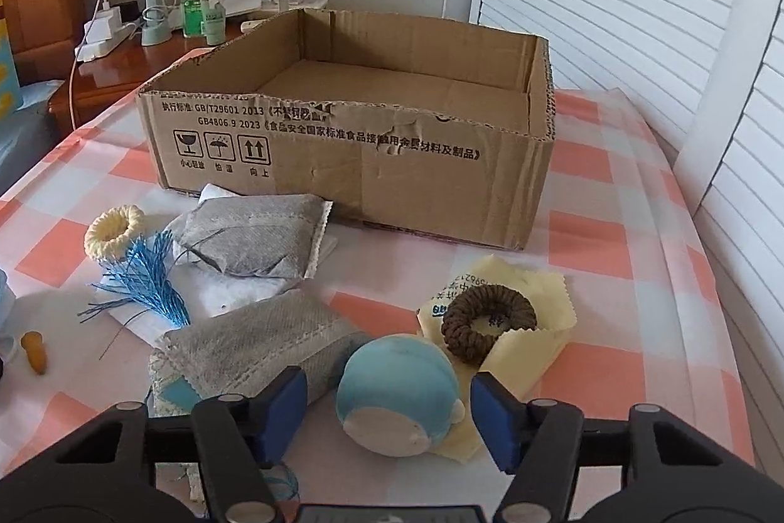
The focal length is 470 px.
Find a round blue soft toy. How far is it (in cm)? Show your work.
Pixel: (397, 396)
Opposite edges: (337, 413), (456, 380)
Size in pixels = √((456 - 337)² + (413 - 380)²) = 123 px
Actual size ≈ 4.6 cm
Distance from the camera = focal length · actual size / size in pixels = 470 · 4.6 / 123 = 17.6 cm
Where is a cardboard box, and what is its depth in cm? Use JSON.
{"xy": [421, 124], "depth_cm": 22.9}
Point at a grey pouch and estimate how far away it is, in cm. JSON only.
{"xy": [271, 235], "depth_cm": 24.5}
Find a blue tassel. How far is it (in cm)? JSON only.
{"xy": [139, 277], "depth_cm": 23.9}
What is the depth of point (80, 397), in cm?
18.7
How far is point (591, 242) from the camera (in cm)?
28.8
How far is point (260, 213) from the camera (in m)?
0.257
